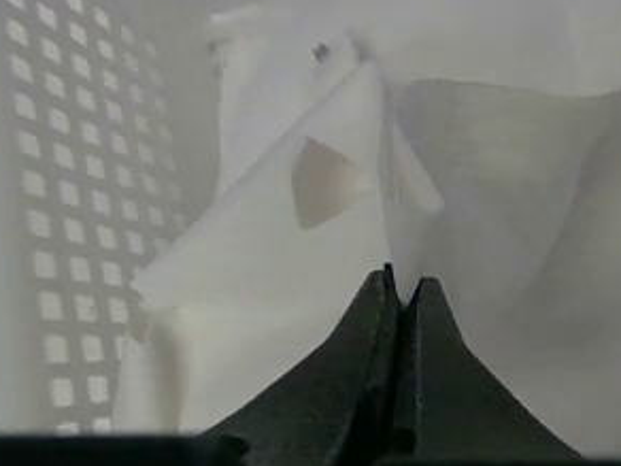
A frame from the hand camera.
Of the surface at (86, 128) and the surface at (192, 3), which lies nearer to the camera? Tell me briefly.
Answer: Pretty sure it's the surface at (86, 128).
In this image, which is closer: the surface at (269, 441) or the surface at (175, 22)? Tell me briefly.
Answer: I'd say the surface at (269, 441).
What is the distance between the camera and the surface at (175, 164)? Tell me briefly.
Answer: The depth is 10.9 inches.
